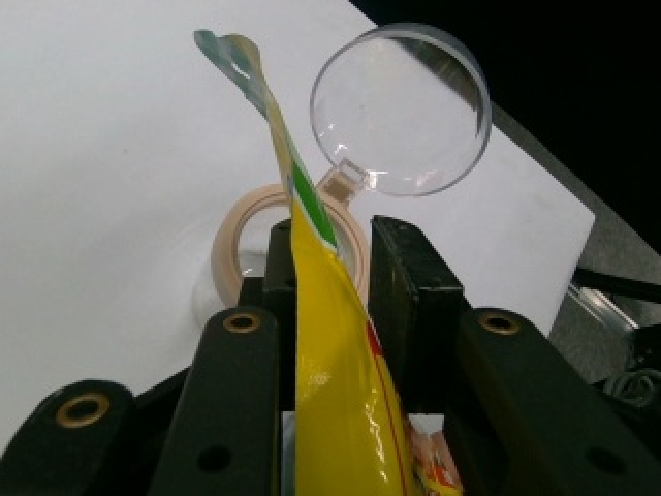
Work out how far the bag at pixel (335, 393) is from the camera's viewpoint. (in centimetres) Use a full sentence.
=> The bag at pixel (335, 393) sits 7.5cm from the camera.
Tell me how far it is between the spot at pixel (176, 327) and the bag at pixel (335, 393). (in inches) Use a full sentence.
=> In the real scene, the spot at pixel (176, 327) and the bag at pixel (335, 393) are separated by 8.6in, point to point.
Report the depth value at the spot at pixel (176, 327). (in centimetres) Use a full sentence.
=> Along the camera's viewing axis, the spot at pixel (176, 327) is 27.0cm out.
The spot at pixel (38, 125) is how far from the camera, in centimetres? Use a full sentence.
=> The estimated depth of the spot at pixel (38, 125) from the camera is 28.0cm.
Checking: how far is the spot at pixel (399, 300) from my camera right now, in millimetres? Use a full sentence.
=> The camera sees the spot at pixel (399, 300) at a depth of 86mm.
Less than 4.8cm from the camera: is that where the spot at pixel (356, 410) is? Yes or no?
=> no
